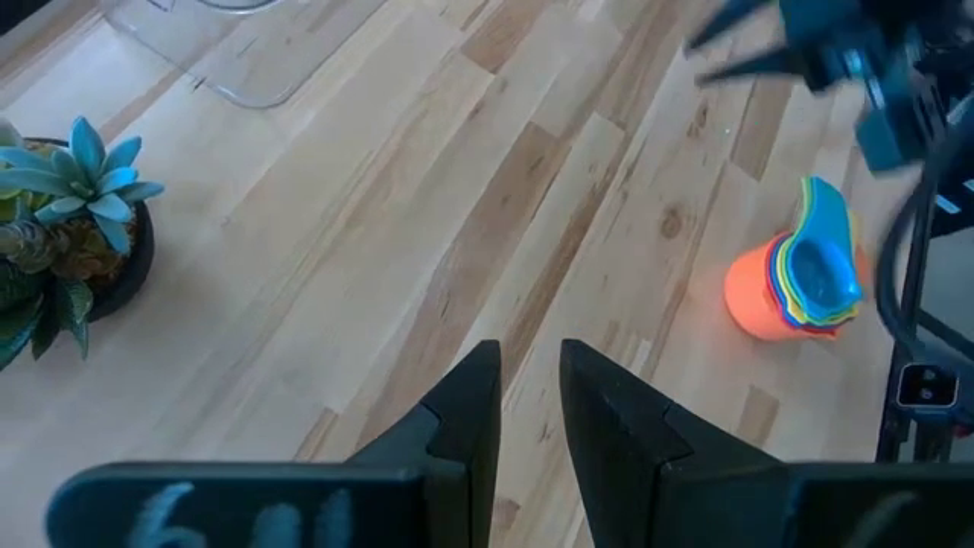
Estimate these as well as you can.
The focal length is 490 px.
In the gripper frame, where vertically is the spiky plant located at (85, 175) compared with the gripper's line of pointing? Nudge it 0.9 inches up.
Give the lateral move that would center the gripper on the spiky plant located at (85, 175). Maybe 7.9 inches left.
how far till the fingertips are even with the spiky plant located at (85, 175) Around 5.3 inches forward.
